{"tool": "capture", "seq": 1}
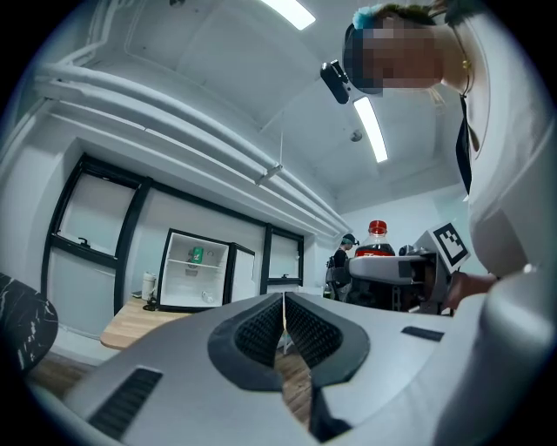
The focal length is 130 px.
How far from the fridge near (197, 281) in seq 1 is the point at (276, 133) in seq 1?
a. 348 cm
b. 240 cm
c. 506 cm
b
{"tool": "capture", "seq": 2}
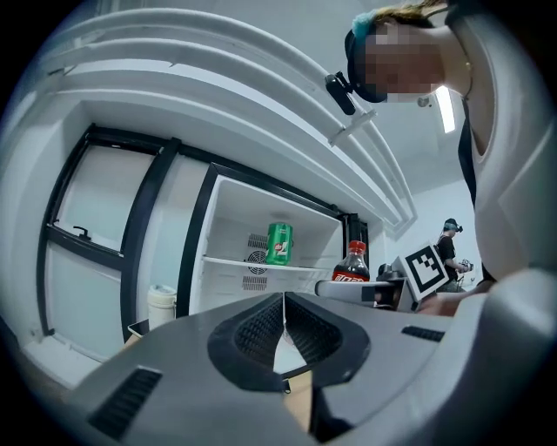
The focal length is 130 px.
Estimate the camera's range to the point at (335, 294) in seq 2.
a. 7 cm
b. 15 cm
b
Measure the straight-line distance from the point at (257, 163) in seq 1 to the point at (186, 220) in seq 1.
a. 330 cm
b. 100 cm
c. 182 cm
b
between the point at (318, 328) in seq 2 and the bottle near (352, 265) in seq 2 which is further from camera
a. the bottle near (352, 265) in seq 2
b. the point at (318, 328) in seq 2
a
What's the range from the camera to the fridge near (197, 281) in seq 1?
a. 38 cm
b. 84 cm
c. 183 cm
b
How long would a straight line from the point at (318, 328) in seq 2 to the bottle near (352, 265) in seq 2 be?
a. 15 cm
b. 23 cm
a
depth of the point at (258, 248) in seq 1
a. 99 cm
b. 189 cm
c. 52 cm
b
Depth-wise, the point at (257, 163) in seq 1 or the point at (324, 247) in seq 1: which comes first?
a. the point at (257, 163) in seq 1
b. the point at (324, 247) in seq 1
a
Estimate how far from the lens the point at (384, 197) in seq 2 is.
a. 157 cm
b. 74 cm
a
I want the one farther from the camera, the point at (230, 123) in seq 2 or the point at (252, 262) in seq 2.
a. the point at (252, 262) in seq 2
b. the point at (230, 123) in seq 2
b
